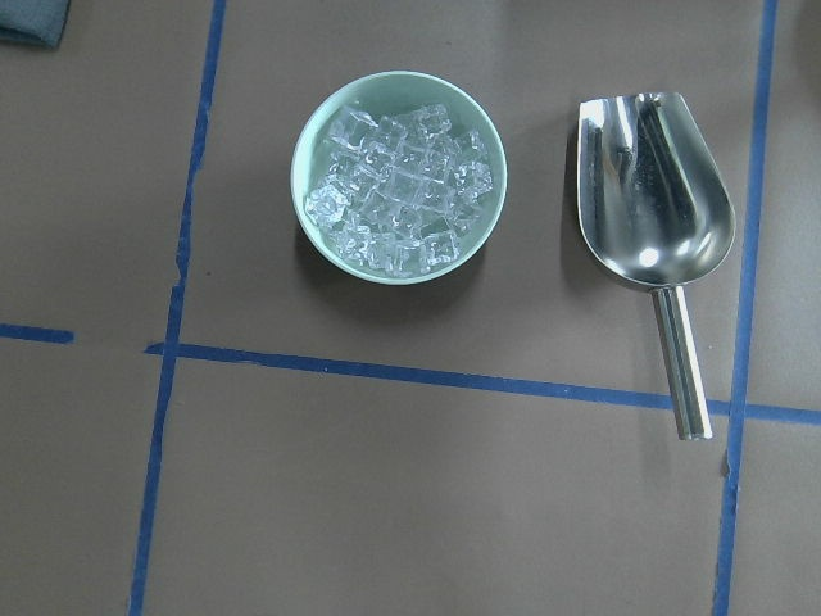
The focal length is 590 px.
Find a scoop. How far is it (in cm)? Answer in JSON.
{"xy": [657, 217], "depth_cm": 39.4}
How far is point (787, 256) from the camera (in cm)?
41.6
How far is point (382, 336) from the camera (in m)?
0.421
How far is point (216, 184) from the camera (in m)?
0.431
